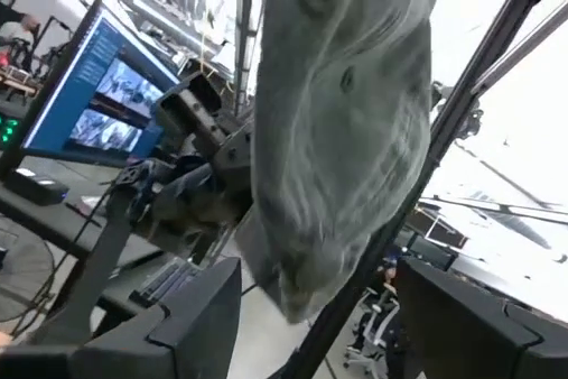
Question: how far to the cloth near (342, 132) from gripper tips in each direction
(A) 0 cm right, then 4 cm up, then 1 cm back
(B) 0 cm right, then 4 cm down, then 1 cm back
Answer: A

